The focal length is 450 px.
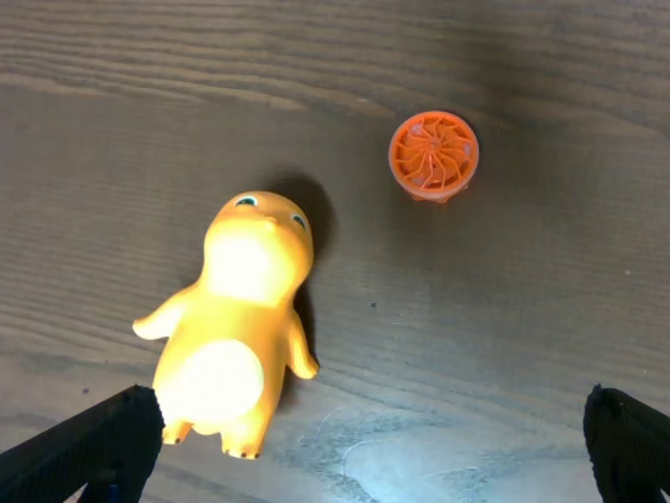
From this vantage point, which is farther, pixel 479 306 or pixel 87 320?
pixel 87 320

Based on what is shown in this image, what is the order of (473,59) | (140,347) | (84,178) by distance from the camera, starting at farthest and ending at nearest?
1. (84,178)
2. (140,347)
3. (473,59)

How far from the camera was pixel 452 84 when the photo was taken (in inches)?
11.26

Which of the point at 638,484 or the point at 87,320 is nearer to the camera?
the point at 638,484

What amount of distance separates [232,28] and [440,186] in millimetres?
195

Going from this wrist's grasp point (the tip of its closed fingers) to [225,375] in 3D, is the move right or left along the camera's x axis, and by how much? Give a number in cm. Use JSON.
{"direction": "left", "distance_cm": 5.9}

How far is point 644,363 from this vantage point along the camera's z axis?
0.239 m

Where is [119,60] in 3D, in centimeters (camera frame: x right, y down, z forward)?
(-15.9, -14.1, 34.7)

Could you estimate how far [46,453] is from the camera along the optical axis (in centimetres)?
7.0

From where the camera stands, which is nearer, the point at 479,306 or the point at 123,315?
the point at 479,306

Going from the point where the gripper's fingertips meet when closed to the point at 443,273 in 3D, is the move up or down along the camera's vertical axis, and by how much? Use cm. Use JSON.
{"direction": "up", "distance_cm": 2.1}

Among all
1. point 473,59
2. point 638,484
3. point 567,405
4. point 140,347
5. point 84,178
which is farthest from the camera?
point 84,178

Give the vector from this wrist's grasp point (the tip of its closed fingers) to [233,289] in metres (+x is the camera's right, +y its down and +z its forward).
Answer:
(-0.058, -0.014, 0.144)

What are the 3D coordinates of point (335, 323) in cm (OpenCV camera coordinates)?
(0.1, 4.4, 28.1)

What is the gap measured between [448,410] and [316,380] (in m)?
0.081

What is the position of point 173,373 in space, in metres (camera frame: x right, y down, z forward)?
(-0.079, 0.060, 0.229)

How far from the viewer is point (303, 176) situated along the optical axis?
0.300m

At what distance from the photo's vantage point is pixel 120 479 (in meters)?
0.088

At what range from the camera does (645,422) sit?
7.0cm

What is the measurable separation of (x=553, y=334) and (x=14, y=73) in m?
0.433

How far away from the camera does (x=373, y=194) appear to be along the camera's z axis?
0.943ft

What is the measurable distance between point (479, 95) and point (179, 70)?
0.696ft

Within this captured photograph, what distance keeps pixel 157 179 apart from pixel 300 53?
0.132 meters

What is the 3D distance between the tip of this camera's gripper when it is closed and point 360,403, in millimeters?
186

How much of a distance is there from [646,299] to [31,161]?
0.426 m

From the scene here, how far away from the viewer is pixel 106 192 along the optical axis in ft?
1.089

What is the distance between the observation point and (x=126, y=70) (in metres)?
0.344
